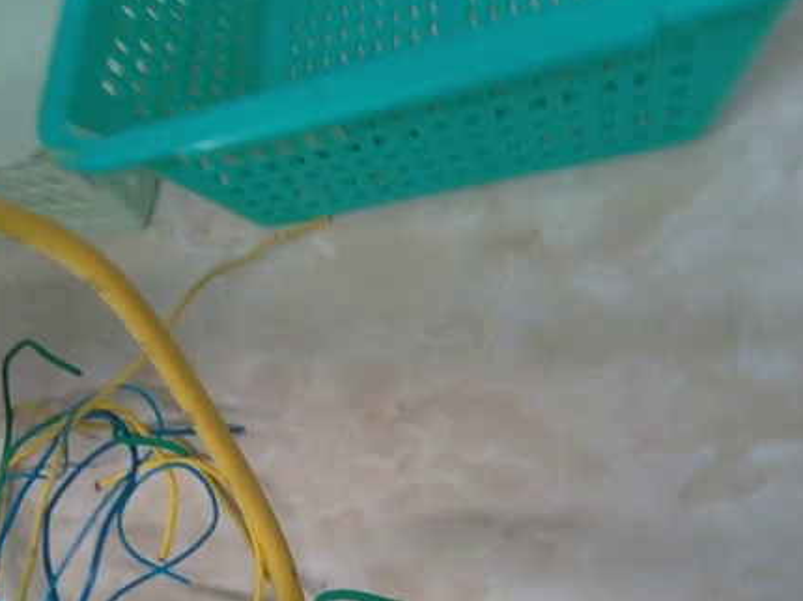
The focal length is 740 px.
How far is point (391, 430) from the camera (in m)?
0.282
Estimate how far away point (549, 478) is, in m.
0.253
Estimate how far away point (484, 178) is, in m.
0.293
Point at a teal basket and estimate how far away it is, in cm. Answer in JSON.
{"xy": [219, 43], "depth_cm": 34.4}
